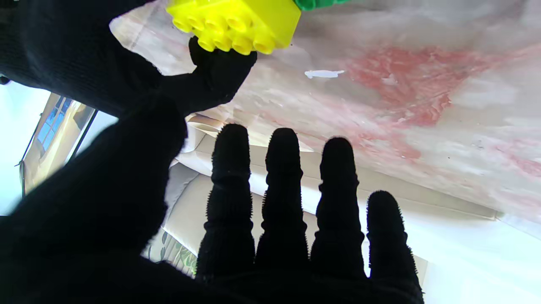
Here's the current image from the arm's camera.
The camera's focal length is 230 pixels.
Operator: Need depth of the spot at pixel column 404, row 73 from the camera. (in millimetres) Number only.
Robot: 149
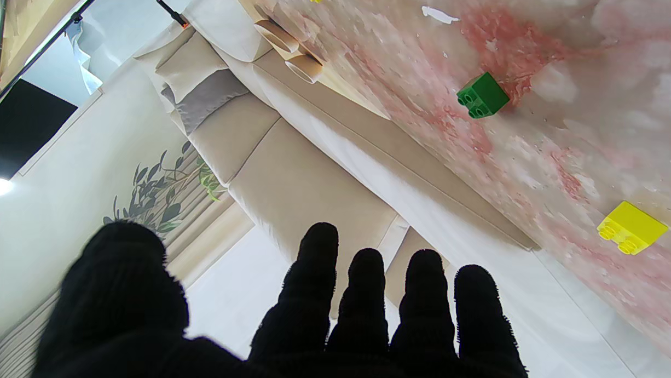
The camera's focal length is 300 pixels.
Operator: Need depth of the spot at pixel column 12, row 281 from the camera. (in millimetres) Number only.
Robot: 812
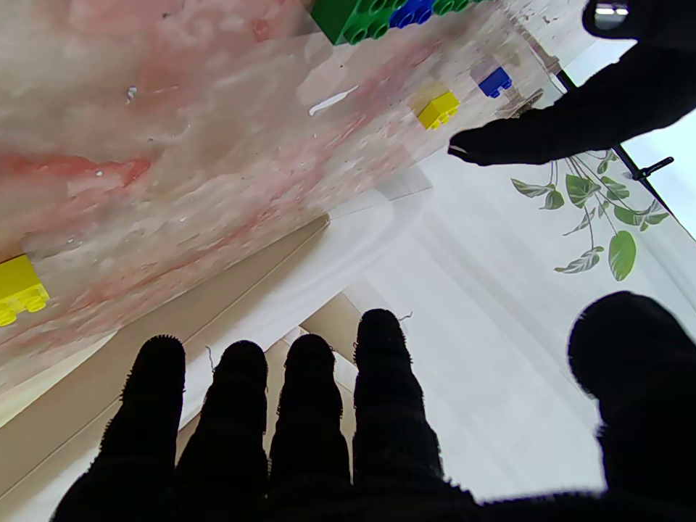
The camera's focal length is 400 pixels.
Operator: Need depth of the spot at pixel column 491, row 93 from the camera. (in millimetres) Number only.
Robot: 497
